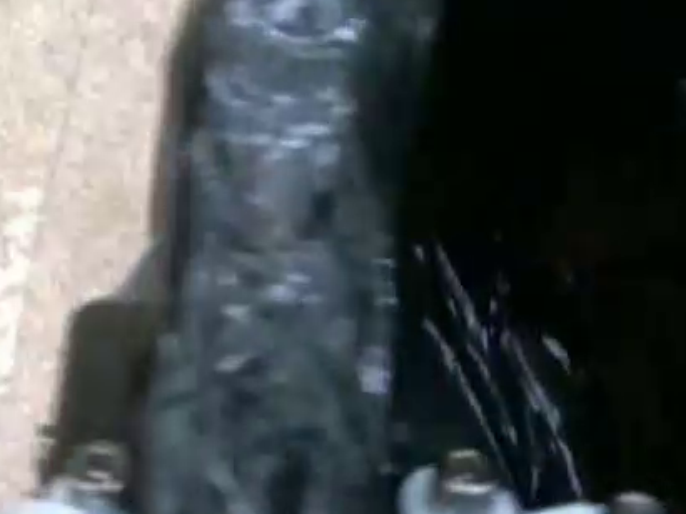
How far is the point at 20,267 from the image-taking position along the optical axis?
1.062 feet

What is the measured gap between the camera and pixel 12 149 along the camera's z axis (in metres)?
0.331

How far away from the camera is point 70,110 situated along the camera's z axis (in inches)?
13.53

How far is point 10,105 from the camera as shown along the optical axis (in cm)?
33.4

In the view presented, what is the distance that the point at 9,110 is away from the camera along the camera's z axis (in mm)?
334
